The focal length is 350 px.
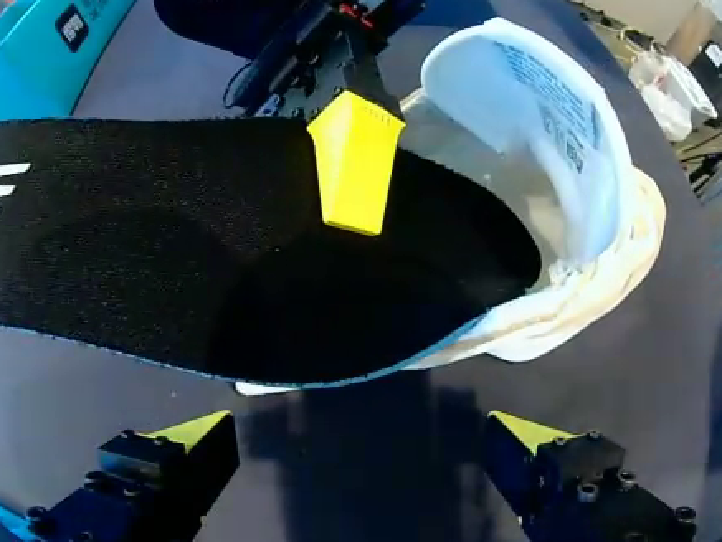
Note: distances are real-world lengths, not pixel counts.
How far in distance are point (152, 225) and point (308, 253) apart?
0.039 m

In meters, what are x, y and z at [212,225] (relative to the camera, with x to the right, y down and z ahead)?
(-0.034, -0.011, 0.074)

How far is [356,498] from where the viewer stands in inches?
6.41

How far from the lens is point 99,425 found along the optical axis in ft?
0.558

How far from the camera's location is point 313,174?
0.316ft

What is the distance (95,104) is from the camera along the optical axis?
26.2 centimetres

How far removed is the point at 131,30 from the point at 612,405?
0.644 metres

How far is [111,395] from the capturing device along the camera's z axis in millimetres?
177

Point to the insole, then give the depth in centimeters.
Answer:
(202,253), 7.1 centimeters

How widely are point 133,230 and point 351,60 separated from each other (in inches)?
3.33

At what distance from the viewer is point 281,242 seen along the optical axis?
8.4 cm

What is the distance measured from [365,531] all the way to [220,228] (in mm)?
178

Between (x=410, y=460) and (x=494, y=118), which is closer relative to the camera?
(x=494, y=118)

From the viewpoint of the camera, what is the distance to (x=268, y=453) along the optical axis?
17.0cm

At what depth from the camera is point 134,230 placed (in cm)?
6.2

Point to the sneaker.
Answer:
(564, 197)

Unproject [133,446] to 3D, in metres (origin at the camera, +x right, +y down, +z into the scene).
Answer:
(-0.053, 0.040, 0.060)

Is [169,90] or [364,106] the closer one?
[364,106]

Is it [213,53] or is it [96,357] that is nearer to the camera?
[96,357]
